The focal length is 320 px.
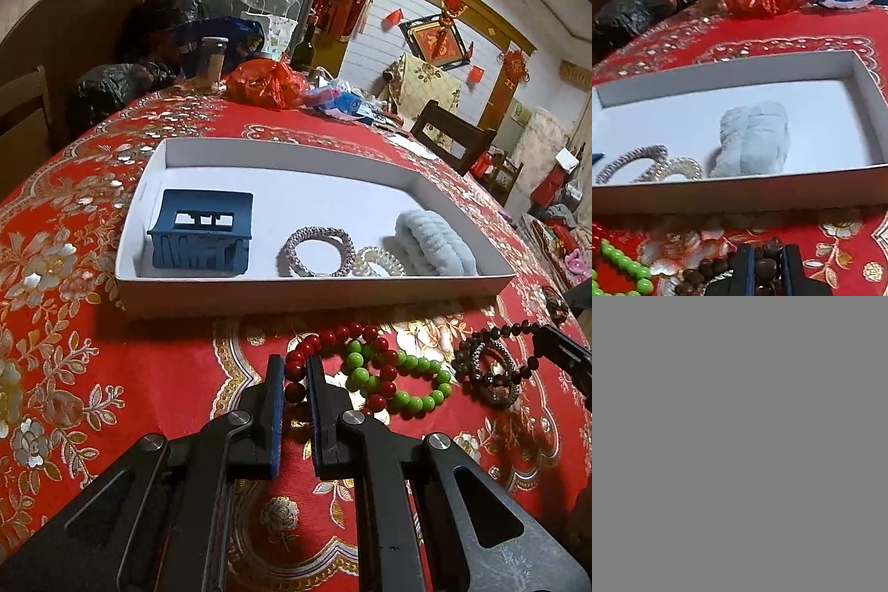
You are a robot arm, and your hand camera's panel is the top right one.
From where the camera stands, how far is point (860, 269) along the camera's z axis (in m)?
0.159

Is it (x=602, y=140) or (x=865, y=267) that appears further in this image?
(x=602, y=140)

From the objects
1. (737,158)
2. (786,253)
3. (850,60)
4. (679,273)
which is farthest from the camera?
(850,60)

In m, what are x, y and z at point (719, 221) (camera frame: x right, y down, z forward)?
(-0.014, 0.049, 0.210)

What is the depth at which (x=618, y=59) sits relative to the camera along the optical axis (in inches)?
25.66

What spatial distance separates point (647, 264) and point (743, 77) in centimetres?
25.0

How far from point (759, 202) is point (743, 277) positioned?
0.107 m

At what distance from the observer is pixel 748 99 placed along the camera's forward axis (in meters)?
0.350

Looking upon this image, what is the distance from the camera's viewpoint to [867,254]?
165 millimetres

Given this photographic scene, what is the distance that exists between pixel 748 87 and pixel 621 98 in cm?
17.2

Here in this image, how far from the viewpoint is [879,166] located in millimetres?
173

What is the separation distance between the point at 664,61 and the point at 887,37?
0.382 meters

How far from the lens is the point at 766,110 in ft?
0.775

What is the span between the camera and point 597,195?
22.0cm

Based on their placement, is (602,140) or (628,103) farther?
(628,103)

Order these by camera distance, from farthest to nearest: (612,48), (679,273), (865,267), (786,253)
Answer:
(612,48) > (679,273) > (865,267) > (786,253)

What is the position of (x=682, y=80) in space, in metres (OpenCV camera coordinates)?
(-0.072, -0.083, 0.390)

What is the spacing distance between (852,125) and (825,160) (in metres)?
0.055

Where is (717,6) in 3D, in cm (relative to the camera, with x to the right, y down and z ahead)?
(-6.9, -40.4, 86.3)

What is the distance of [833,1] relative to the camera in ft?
2.125

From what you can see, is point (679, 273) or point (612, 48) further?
point (612, 48)

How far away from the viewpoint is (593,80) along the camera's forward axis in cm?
56.7

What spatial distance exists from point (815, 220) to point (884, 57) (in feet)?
1.001
